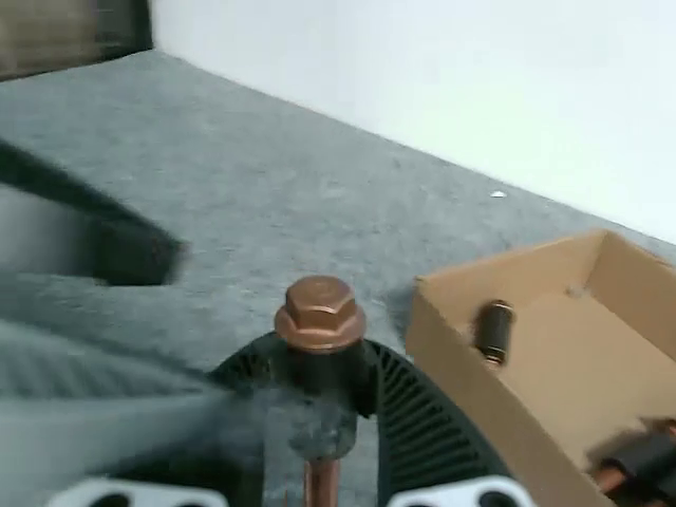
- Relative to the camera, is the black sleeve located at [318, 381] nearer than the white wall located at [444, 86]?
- yes
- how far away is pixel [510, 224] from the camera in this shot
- 40.8 centimeters, roughly.
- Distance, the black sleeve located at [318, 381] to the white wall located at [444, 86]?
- Estimated: 43.0 centimeters.
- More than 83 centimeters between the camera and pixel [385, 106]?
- no
